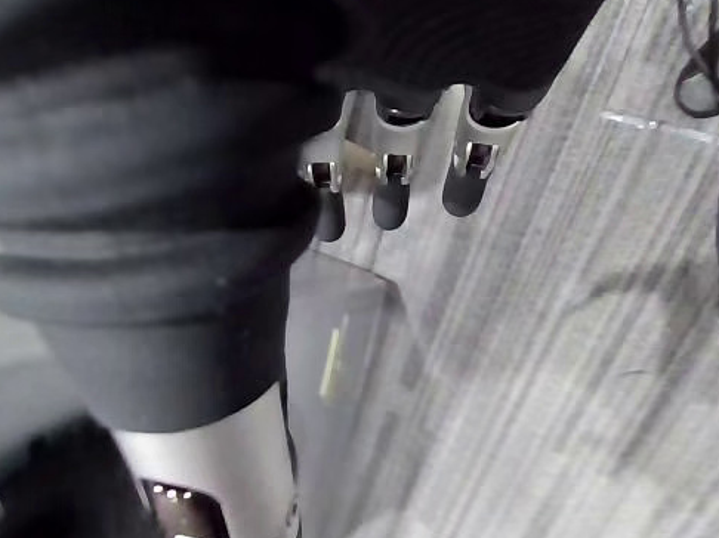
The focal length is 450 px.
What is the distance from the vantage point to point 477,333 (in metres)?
0.624

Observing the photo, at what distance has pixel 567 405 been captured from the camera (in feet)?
1.877

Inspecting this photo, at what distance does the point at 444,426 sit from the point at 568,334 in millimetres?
232

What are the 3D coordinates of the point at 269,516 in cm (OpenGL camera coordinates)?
(-1.5, -4.2, -7.3)

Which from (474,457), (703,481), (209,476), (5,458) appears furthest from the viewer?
(474,457)

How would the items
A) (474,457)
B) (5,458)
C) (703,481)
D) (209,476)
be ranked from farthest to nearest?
1. (474,457)
2. (703,481)
3. (5,458)
4. (209,476)

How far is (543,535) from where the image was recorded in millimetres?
602

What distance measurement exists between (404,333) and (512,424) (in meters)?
0.202

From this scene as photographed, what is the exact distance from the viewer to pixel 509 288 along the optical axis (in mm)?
595

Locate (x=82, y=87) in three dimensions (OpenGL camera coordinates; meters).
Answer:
(-0.024, 0.016, -0.041)

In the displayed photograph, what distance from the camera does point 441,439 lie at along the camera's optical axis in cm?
66.7

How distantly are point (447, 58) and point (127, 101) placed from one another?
0.051 metres

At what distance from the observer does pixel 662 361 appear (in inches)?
20.27

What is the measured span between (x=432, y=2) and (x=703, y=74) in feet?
1.859

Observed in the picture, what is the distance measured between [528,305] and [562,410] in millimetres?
147

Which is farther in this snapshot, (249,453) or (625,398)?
(625,398)

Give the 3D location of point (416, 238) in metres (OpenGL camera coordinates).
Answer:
(0.085, 0.044, -0.656)

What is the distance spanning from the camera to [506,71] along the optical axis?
0.078 meters

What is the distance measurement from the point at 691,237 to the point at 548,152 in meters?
0.188

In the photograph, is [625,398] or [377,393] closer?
[625,398]

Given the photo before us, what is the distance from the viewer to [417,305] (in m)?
0.666

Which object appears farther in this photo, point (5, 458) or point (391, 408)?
point (391, 408)

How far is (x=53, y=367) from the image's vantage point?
0.921 ft
